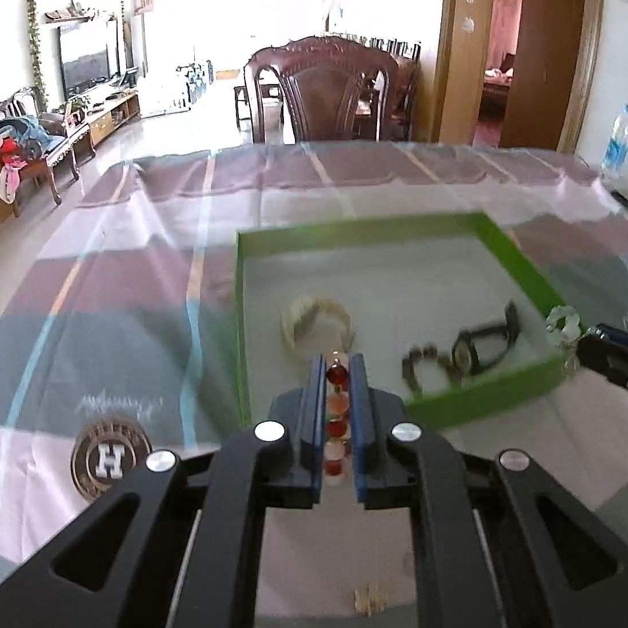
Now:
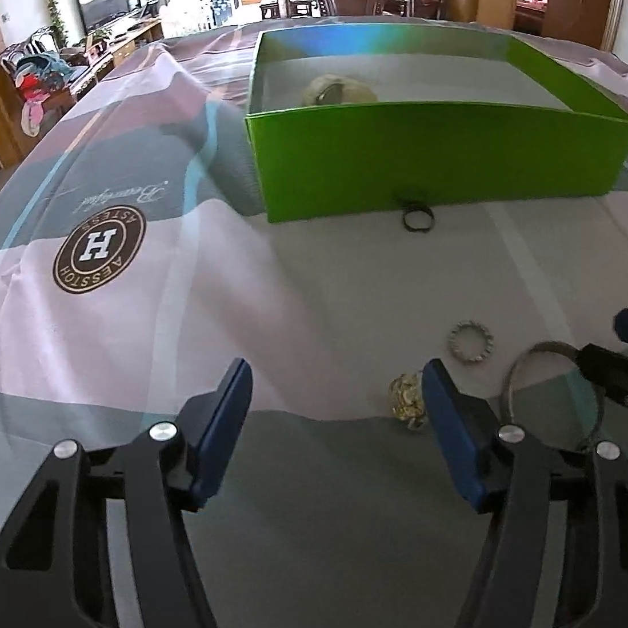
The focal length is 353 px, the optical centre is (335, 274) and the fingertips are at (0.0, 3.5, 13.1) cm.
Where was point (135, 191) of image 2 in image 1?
[132, 403]
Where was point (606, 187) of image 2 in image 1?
[556, 387]
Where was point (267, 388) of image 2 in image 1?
[272, 594]
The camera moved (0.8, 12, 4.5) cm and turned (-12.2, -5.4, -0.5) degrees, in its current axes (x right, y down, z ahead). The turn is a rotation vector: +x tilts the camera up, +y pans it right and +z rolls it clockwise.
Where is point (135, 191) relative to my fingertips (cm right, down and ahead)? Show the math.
Match in image 1: (132, 403)
Lens distortion: too large to triangulate
Estimated depth ~ 24.1 cm
Right of the camera ~ -15.9 cm
Down from the camera ~ -6.5 cm
From the fingertips = (right, down, depth) - fingertips = (-15.9, -6.5, 24.1) - (0.0, 3.5, 13.1) = (-15.9, -10.0, 11.0) cm
Would the fingertips close on that exact spot? no
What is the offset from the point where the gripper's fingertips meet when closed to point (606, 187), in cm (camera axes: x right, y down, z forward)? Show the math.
Match in image 1: (556, 387)
Lens distortion: too large to triangulate
Estimated depth ~ 21.8 cm
Right of the camera ~ 22.2 cm
Down from the camera ~ -7.1 cm
From the fingertips = (right, down, depth) - fingertips = (22.2, -7.1, 21.8) - (0.0, 3.5, 13.1) = (22.2, -10.6, 8.7) cm
Would the fingertips close on that exact spot? no
